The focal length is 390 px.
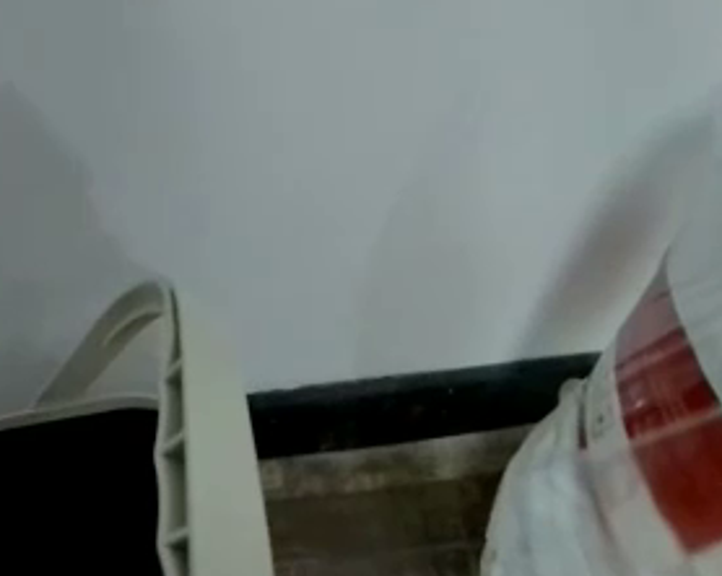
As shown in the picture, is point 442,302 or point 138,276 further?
point 442,302

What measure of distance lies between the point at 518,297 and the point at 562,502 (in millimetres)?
144

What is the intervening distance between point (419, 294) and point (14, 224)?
0.255 meters

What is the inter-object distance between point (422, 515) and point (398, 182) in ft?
0.917

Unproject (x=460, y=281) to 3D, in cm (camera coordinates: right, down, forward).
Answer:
(6.7, -0.5, 28.2)

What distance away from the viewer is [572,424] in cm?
25.0

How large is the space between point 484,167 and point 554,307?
0.143 metres

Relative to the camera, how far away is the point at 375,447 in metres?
0.372

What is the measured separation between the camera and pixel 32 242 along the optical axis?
0.175 metres

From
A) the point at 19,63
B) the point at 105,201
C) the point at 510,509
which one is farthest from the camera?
the point at 510,509

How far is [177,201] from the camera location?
0.640 feet

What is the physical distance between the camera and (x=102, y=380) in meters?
0.238

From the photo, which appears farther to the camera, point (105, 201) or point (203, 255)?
point (203, 255)

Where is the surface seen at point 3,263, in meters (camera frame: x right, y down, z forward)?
(-0.203, -0.029, 0.173)

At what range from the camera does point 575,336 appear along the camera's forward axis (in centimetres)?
35.1

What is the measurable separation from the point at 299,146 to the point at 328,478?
0.287 m

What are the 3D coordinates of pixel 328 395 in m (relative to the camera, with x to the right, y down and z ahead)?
(-0.024, 0.086, 0.312)

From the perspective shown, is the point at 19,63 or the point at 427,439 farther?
the point at 427,439

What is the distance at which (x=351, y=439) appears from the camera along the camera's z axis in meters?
0.355

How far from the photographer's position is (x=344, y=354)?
0.297m

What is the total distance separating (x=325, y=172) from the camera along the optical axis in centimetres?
21.2

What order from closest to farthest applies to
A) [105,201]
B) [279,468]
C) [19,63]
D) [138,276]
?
[19,63], [105,201], [138,276], [279,468]

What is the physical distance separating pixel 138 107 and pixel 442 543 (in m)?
0.386
